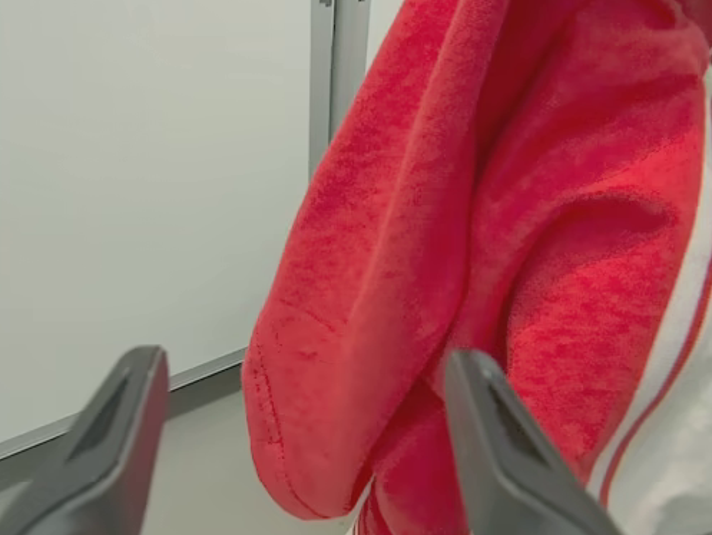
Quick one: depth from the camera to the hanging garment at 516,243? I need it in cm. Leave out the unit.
18
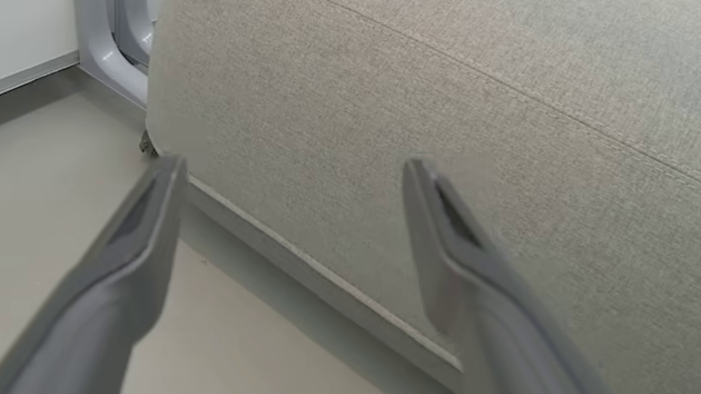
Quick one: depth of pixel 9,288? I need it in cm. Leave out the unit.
50
